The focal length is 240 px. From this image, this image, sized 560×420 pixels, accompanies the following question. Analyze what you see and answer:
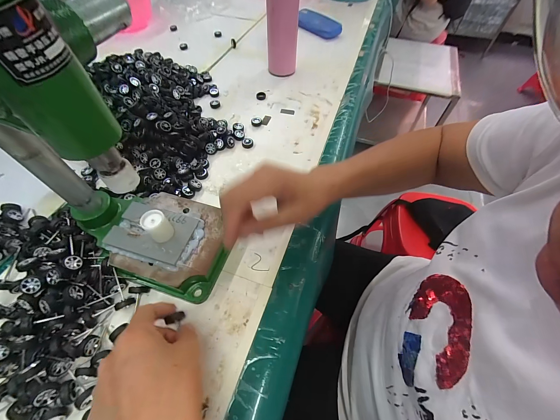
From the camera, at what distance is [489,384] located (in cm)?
17.0

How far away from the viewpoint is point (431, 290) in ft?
0.810

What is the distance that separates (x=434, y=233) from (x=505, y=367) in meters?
0.576

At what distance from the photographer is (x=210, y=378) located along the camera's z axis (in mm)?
243

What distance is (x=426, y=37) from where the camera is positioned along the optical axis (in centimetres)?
150.0

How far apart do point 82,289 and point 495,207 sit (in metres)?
0.428

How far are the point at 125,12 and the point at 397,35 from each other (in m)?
1.829

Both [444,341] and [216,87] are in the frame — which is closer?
[444,341]

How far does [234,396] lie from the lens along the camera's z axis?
9.27 inches

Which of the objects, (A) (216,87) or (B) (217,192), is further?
(A) (216,87)

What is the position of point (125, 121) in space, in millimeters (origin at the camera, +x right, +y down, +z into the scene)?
(-250, -143, 394)

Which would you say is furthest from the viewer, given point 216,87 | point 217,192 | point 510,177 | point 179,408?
point 216,87

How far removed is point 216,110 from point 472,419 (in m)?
0.531

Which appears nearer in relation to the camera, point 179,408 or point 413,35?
point 179,408

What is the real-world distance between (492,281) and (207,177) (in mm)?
362

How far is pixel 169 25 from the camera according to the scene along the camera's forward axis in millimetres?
691

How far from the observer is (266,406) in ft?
0.769

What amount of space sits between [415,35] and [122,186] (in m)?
1.880

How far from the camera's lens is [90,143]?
0.162 metres

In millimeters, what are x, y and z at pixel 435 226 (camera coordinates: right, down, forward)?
(423, 44, 664)

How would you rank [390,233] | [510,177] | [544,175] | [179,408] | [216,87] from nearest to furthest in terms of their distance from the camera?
[179,408] < [544,175] < [510,177] < [216,87] < [390,233]

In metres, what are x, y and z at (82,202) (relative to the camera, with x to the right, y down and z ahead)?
(-0.229, -0.009, 0.282)

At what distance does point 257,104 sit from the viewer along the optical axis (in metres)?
0.498
